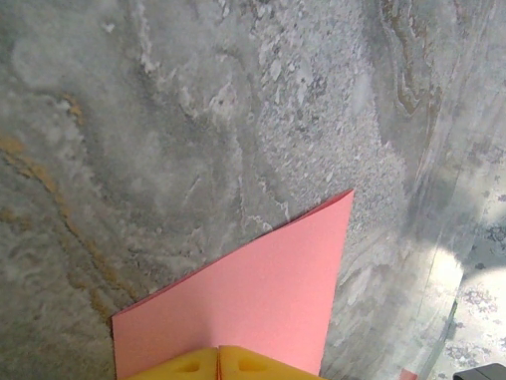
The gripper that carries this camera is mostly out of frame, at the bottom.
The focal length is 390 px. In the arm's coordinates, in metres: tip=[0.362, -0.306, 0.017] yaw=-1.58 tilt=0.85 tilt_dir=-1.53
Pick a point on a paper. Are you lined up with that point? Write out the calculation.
Paper: pixel (261, 299)
Spot straight below the gripper: (206, 361)
Error right in the picture ≈ 0.022 m
Error up in the picture ≈ 0.006 m
Picture right, in the arm's axes = (cos(yaw), sin(yaw)) = (cos(-1.58), sin(-1.58)) = (-0.009, -1.000)
Picture up, in the arm's axes = (-sin(yaw), cos(yaw)) = (1.000, -0.009)
Move = error right × picture right + error up × picture up = 0.022 × (-0.009, -1.000) + 0.006 × (1.000, -0.009) = (0.006, -0.022) m
Goal = tip + move = (0.362, -0.306) + (0.006, -0.022) = (0.368, -0.328) m
Length of the move = √(0.006² + (-0.022)²) = 0.023 m
Lined up (within 0.02 m)? 0.023 ≥ 0.02, so no
